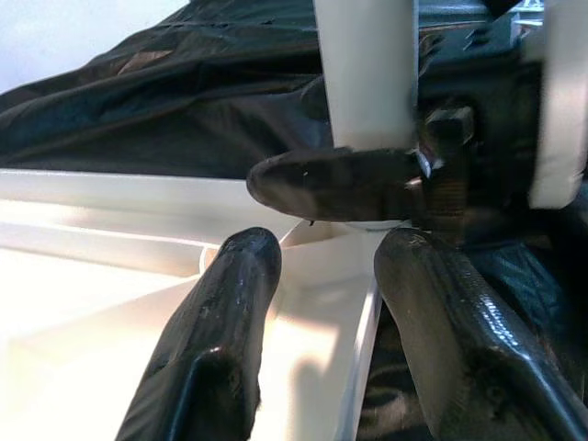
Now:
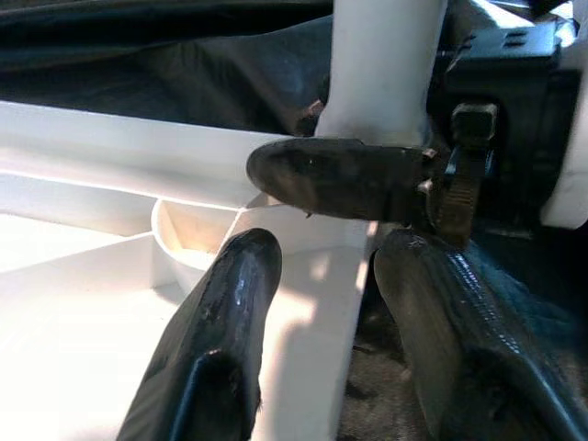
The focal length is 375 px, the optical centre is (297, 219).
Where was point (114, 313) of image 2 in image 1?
hidden
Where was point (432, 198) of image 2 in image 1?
moved
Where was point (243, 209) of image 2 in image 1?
hidden
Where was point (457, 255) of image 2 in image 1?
on the gripper
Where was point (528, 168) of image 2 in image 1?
moved
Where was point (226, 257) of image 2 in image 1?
on the gripper
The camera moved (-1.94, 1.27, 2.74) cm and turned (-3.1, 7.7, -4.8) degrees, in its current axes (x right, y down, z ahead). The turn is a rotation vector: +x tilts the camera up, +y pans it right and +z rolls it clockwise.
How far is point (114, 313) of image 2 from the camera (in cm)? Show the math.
Match in image 1: hidden, so can't triangulate
Depth by eye ≈ 18.5 cm
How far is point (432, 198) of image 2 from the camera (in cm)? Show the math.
Match in image 1: it moved, so can't triangulate
Depth by eye ≈ 11.3 cm
